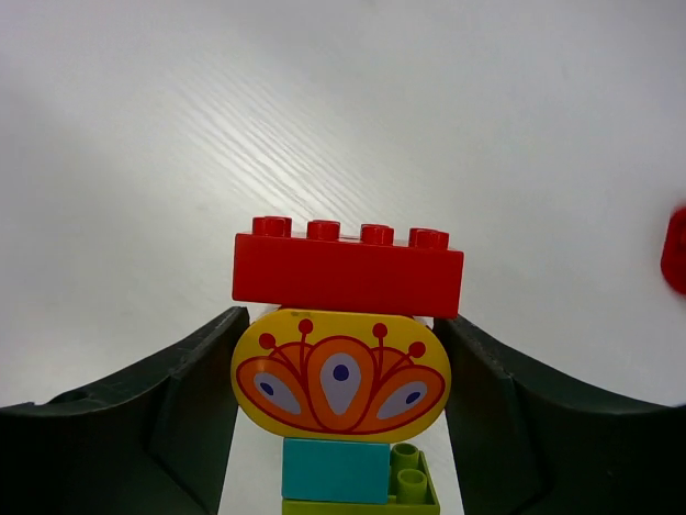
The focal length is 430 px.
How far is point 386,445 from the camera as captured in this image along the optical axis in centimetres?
12.1

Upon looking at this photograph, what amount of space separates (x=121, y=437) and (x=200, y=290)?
0.563ft

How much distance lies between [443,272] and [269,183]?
0.502ft

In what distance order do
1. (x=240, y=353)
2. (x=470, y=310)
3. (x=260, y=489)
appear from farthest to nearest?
1. (x=470, y=310)
2. (x=260, y=489)
3. (x=240, y=353)

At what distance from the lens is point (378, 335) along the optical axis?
11.7 centimetres

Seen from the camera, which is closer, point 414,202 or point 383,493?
point 383,493

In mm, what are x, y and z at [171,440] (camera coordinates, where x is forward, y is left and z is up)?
(84, 34, -36)

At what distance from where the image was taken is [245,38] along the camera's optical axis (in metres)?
0.26

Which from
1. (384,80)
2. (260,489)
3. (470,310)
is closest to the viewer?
(260,489)

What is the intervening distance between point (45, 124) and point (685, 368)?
391 millimetres

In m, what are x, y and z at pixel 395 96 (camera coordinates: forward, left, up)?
(0.264, -0.032, 0.099)

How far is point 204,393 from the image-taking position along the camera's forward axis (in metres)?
0.10

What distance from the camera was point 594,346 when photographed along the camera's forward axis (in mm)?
244

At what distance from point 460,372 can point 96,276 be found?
20.0cm

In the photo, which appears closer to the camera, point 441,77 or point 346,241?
point 346,241

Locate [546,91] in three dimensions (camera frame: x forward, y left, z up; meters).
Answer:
(0.275, -0.130, 0.106)

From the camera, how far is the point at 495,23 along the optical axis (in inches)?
11.08

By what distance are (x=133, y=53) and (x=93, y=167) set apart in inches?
2.94

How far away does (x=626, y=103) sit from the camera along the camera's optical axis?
0.913 feet

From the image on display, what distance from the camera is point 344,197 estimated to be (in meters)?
0.25

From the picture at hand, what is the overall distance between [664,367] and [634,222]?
86mm

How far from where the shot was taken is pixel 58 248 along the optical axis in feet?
0.75
